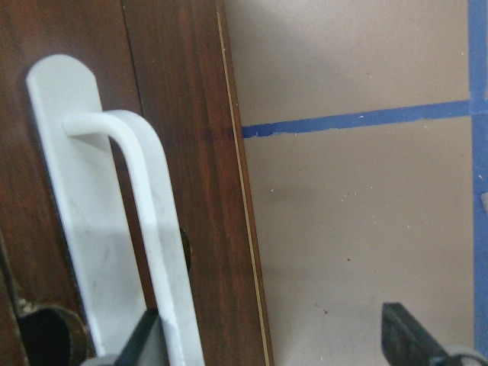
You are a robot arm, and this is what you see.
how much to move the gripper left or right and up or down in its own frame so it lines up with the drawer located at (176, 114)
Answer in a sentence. The alignment correction needed for the drawer located at (176, 114) in gripper coordinates is 52 millimetres left and 94 millimetres up.
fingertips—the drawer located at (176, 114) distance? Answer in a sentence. The separation between the fingertips and the drawer located at (176, 114) measures 118 millimetres.
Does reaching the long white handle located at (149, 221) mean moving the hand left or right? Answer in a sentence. To line up with the long white handle located at (149, 221), the gripper must shift left.
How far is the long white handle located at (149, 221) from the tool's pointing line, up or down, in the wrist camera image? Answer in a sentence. According to the wrist camera, the long white handle located at (149, 221) sits relative to the claw's center line at 49 millimetres up.
